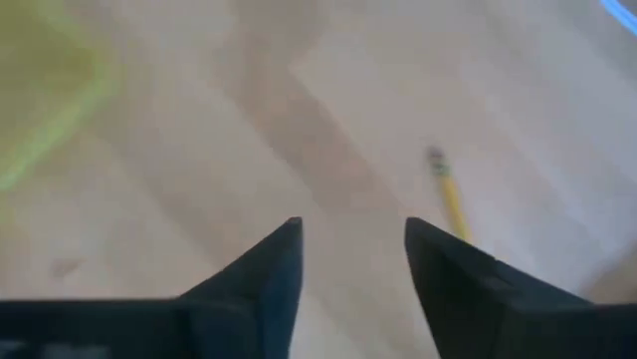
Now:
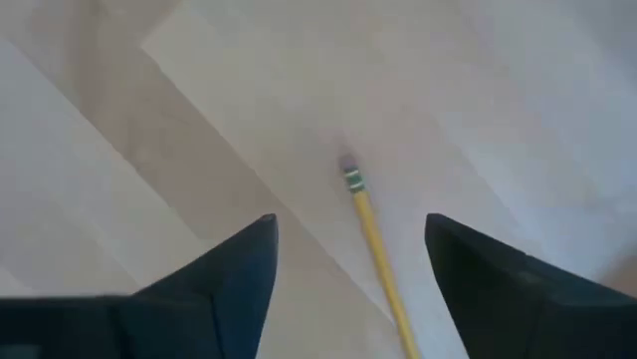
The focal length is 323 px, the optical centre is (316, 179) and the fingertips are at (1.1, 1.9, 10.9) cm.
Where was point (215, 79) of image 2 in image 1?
[345, 94]
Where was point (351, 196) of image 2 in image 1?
[438, 179]
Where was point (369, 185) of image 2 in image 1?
[454, 172]
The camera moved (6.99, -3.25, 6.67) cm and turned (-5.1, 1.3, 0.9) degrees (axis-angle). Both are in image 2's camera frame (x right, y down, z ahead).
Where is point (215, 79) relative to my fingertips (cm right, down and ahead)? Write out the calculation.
Same point in image 1: (345, 94)
Lens distortion: small
Without the rotation = (345, 94) rotated by (5.1, -1.3, -0.9) degrees = (337, 62)
Shift in x = 337 - 215 = 122 px
Pixels from centre = 337 - 316 = 21 px
Depth = (focal length · move right - pixels from centre · move ahead) / shift = (323 · 6.99 - 21 · 6.67) / 122 = (2257.77 - 140.07) / 122 = 2117.7 / 122 = 17.4 cm
Right of the camera = (x - centre x) · depth / focal length = (215 - 316) · 17.4 / 323 = -5.4 cm
Down from the camera = (y - centre y) · depth / focal length = (79 - 179) · 17.4 / 323 = -5.4 cm
From the fingertips = (right, down, depth) - fingertips = (-5.4, -5.4, 17.4) - (1.1, 1.9, 10.9) = (-6.5, -7.3, 6.5) cm
If I closed now, would that point be between the fingertips? no
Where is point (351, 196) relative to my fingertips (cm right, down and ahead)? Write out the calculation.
Same point in image 1: (438, 179)
Lens distortion: small
Without the rotation = (438, 179) rotated by (5.1, -1.3, -0.9) degrees = (430, 148)
Shift in x = 430 - 351 = 79 px
Pixels from centre = 430 - 316 = 114 px
Depth = (focal length · move right - pixels from centre · move ahead) / shift = (323 · 6.99 - 114 · 6.67) / 79 = (2257.77 - 760.38) / 79 = 1497.39 / 79 = 19.0 cm
Right of the camera = (x - centre x) · depth / focal length = (351 - 316) · 19.0 / 323 = 2.1 cm
Down from the camera = (y - centre y) · depth / focal length = (196 - 179) · 19.0 / 323 = 1.0 cm
From the fingertips = (right, down, depth) - fingertips = (2.1, 1.0, 19.0) - (1.1, 1.9, 10.9) = (1.0, -0.9, 8.1) cm
If I closed now, would that point be between the fingertips? no
